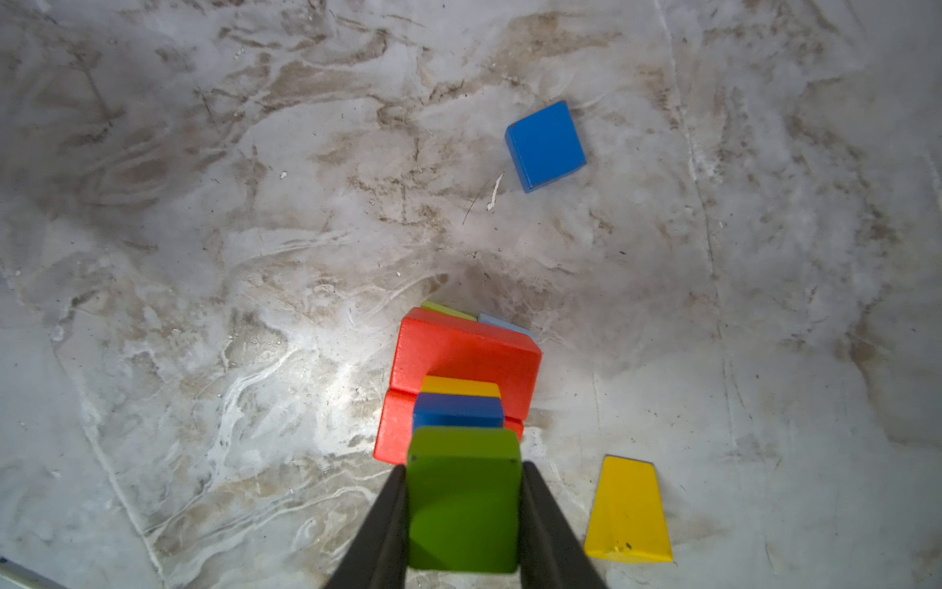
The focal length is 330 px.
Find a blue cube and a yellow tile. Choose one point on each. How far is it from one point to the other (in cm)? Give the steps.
Blue cube: at (544, 144), depth ≈ 15.6 cm
Yellow tile: at (626, 536), depth ≈ 16.4 cm
Difference in the image plane ≈ 18.5 cm
Depth difference = 16.4 - 15.6 = 0.8 cm
Straight-line distance = sqrt(difference in the image plane^2 + depth difference^2) = sqrt(18.5^2 + 0.8^2) = 18.5 cm
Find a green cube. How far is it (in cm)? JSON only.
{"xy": [462, 469], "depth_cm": 8.3}
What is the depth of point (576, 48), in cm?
16.6
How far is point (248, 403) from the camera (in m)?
0.185
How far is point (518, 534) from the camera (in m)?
0.083
